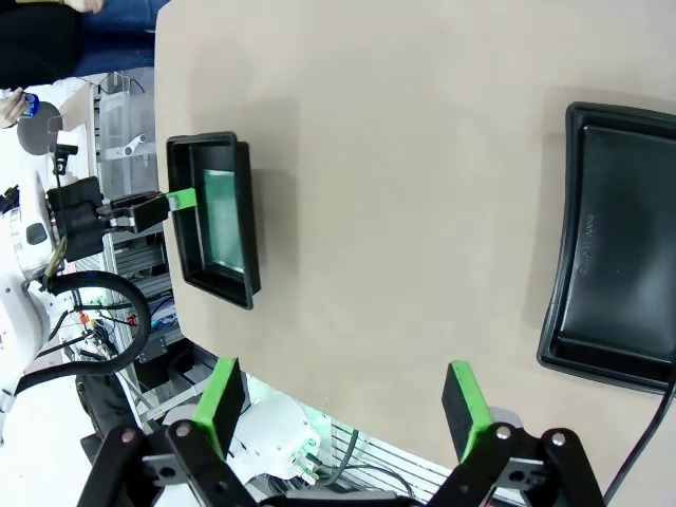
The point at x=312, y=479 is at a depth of 680 mm.
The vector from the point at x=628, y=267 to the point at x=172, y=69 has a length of 617 mm.
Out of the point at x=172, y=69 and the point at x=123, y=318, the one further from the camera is the point at x=123, y=318.
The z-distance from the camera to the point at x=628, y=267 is 219 mm.
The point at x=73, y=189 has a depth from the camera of 326 mm.
